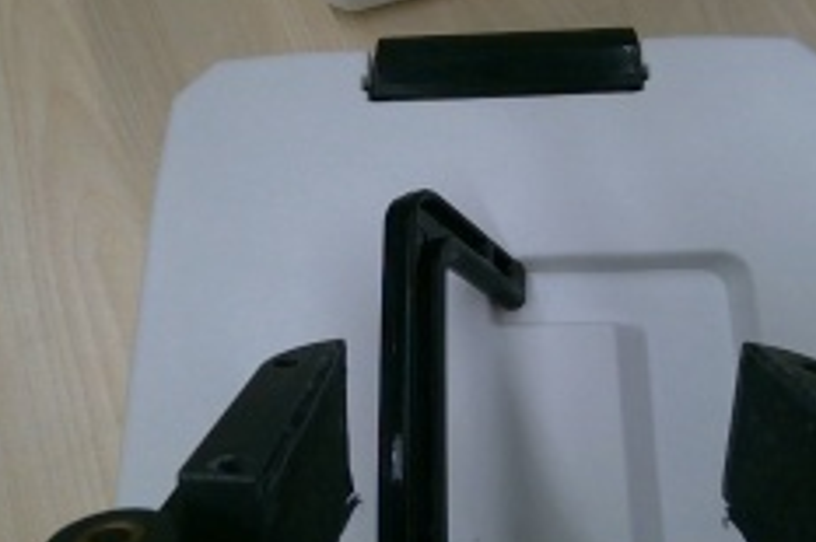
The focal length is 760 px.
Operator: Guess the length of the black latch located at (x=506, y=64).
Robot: Somewhere around 6.8 cm.
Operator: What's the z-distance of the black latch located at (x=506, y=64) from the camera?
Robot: 19.1 cm.
